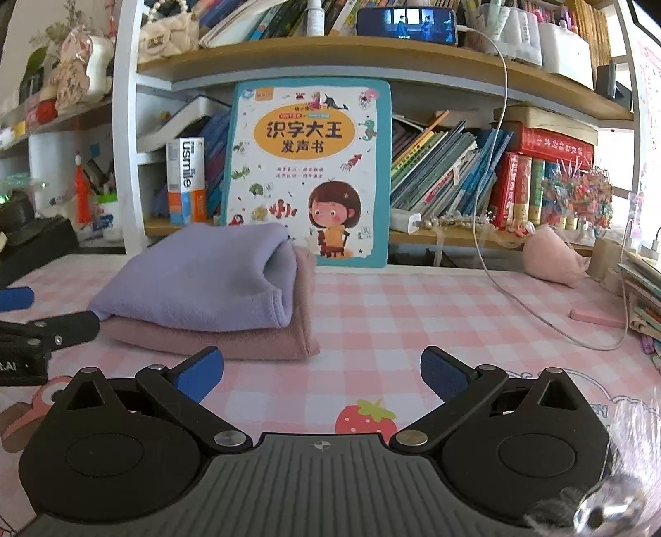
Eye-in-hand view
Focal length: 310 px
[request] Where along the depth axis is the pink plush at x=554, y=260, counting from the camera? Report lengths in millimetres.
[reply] 354
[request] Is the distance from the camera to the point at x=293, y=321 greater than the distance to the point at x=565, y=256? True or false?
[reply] False.
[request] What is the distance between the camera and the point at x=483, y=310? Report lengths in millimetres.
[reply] 302
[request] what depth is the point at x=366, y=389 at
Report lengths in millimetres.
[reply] 203
